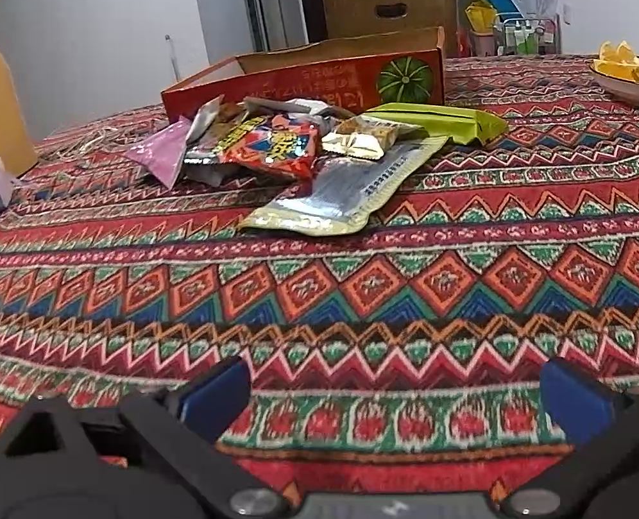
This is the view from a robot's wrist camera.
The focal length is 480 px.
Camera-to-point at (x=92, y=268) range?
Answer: 331 mm
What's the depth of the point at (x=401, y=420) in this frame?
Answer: 168 mm
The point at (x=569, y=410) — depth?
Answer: 99 mm
